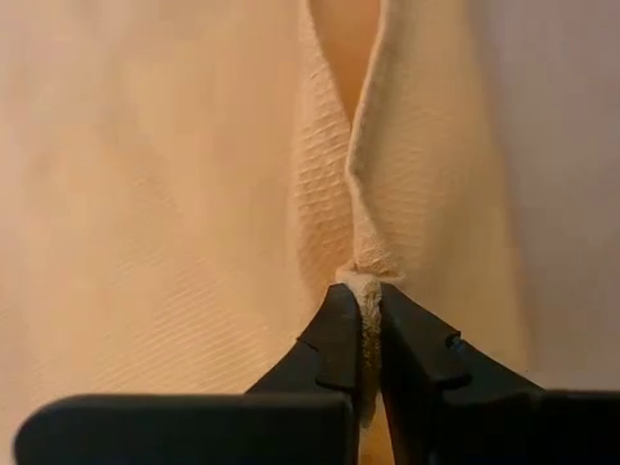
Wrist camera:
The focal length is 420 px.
the spot at pixel column 548, row 248 camera distance	15.7 centimeters
camera range to the spot at pixel column 487, row 231	15.8 centimeters
camera range to the spot at pixel column 508, row 203	16.2 centimeters
